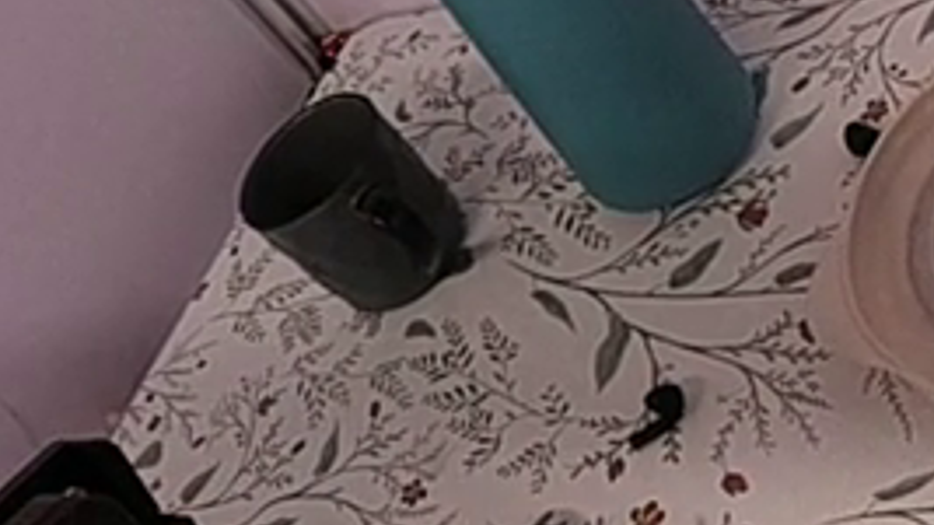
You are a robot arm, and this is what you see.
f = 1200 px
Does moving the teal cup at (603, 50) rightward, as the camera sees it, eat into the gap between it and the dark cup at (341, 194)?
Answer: no
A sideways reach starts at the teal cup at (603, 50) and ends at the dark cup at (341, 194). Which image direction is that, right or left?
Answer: left
